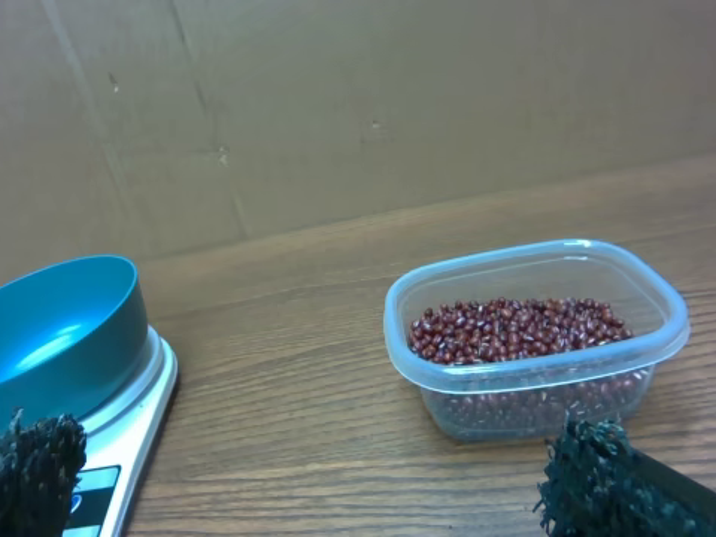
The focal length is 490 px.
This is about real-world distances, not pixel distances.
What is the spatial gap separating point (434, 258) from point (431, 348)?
0.200 metres

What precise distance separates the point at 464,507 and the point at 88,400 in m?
0.248

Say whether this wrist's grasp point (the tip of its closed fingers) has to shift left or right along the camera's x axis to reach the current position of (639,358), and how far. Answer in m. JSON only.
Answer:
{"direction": "right", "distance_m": 0.144}

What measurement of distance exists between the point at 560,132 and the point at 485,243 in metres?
0.191

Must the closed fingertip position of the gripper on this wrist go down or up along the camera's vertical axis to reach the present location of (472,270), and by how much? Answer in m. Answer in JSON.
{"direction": "up", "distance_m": 0.033}

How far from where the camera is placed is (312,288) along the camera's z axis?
49.8 centimetres

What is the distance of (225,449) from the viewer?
33.0 cm

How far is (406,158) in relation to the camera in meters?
0.597

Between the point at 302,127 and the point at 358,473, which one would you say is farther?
the point at 302,127

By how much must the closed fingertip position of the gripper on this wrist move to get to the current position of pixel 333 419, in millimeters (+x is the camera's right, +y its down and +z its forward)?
(-10, 71, 243)

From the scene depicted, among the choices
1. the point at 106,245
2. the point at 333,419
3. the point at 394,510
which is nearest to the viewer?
the point at 394,510

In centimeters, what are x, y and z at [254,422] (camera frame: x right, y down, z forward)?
(-7.6, 11.2, 34.8)

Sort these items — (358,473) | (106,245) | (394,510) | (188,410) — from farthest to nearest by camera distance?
(106,245), (188,410), (358,473), (394,510)

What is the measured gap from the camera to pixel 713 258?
1.371 feet

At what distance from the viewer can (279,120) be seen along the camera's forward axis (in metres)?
0.570

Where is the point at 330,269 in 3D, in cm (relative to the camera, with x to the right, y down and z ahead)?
(-3.1, 0.1, 52.5)

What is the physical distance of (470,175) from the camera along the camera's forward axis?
60.9 cm

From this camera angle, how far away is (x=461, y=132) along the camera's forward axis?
0.584 m

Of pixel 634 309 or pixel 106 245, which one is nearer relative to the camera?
pixel 634 309

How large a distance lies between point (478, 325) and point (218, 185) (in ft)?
1.334

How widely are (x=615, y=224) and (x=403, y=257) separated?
0.686 ft

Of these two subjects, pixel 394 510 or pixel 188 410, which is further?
pixel 188 410

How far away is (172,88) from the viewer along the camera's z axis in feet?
1.805

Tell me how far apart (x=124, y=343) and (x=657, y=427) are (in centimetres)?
34.1

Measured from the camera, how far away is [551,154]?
60.0cm

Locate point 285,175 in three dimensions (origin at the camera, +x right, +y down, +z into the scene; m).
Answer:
(-0.091, -0.117, 0.601)

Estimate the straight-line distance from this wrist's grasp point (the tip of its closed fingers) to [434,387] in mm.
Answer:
172
